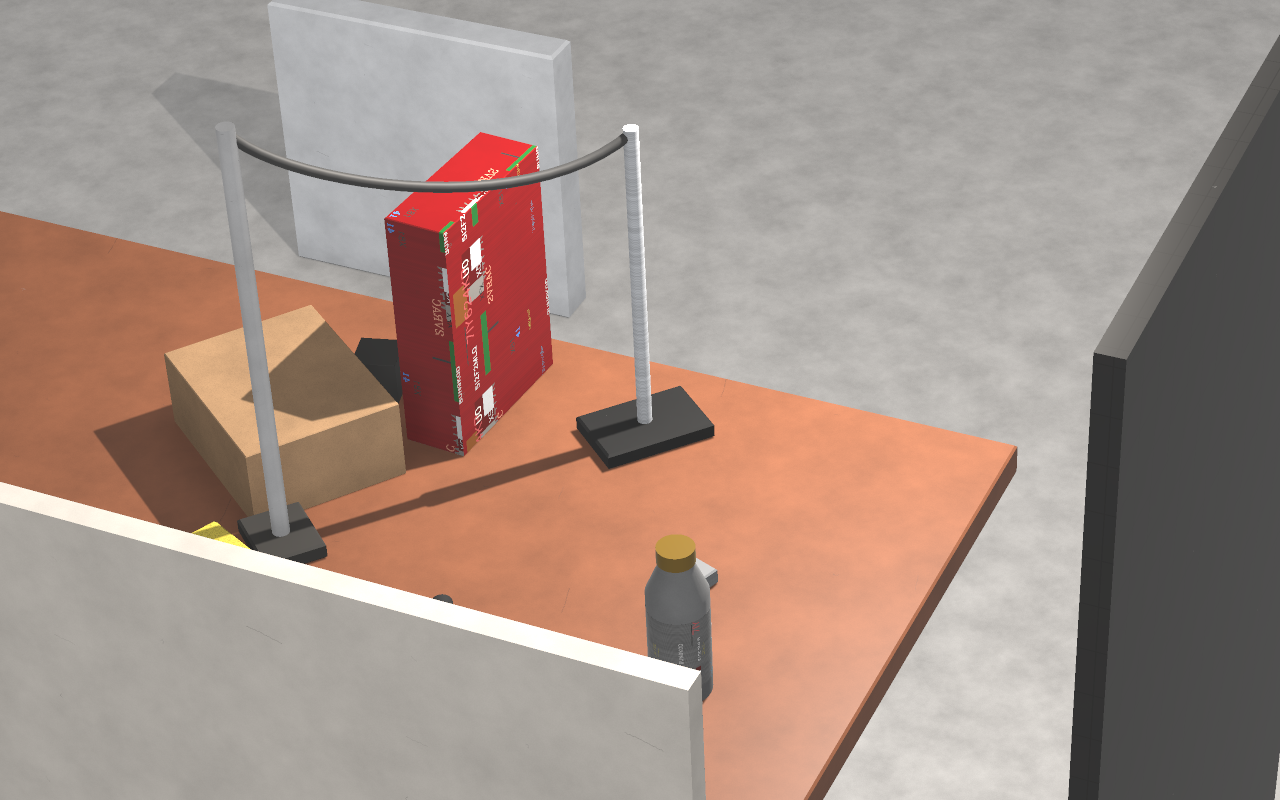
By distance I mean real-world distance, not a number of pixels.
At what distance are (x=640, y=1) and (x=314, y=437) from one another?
260.4cm

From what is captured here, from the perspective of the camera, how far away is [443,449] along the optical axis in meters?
2.589

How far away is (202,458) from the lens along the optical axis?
8.515 feet

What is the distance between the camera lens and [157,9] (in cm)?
503.9

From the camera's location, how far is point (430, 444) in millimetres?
2594

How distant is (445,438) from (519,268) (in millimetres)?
158

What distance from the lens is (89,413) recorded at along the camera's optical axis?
8.715 ft

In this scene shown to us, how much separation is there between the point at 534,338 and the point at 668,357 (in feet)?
4.973

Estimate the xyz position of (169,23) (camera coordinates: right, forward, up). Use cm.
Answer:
(-77.7, 499.8, 62.2)

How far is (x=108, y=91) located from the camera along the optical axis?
4.820 meters

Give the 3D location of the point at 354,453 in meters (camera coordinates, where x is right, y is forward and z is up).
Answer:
(-0.238, 2.526, -0.045)

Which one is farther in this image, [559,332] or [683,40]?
[683,40]

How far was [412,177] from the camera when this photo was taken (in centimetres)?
421.7

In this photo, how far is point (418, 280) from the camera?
8.181 ft

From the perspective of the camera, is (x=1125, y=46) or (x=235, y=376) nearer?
(x=235, y=376)

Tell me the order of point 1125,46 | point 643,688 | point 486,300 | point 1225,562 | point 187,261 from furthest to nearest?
point 1125,46, point 187,261, point 486,300, point 1225,562, point 643,688

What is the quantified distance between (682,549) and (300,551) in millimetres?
375
